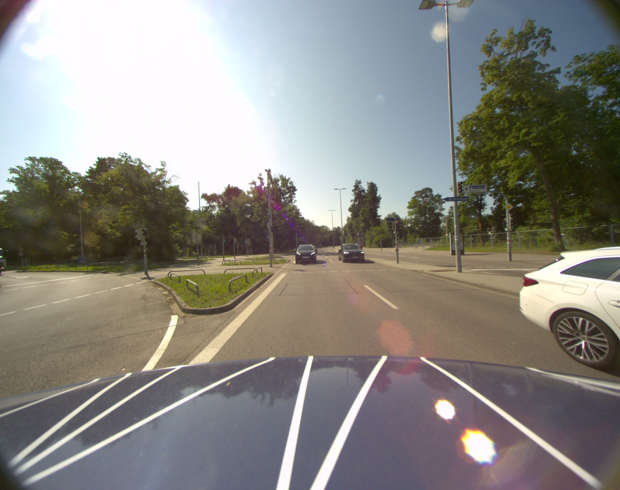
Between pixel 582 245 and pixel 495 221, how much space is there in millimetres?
13646

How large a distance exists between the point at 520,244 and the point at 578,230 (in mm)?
4219

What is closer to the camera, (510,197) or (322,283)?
(322,283)

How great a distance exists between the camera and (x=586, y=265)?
270cm

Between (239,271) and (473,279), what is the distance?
43.9 feet

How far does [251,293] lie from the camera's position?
24.7 ft

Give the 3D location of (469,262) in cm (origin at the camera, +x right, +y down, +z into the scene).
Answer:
(1268, 119, 1742)

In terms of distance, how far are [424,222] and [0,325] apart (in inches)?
3534

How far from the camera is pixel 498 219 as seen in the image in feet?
102

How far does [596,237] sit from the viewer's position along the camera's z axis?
18.5 m

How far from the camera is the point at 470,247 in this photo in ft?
101

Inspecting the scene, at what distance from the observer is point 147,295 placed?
27.1ft

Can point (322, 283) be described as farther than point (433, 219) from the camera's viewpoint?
No

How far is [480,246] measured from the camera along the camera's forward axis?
95.0 ft

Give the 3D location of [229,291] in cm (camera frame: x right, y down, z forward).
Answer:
(-275, 149, 738)

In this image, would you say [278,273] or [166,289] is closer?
[166,289]

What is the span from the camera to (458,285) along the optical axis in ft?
26.6

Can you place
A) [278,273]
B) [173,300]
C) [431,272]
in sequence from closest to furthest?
[173,300] < [431,272] < [278,273]

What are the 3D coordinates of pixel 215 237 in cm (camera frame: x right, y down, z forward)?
(-2564, -274, 5857)

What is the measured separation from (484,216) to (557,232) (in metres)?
13.8

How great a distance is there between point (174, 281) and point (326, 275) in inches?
305

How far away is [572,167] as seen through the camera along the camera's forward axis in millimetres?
19212

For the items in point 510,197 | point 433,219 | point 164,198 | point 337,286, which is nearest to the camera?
point 337,286
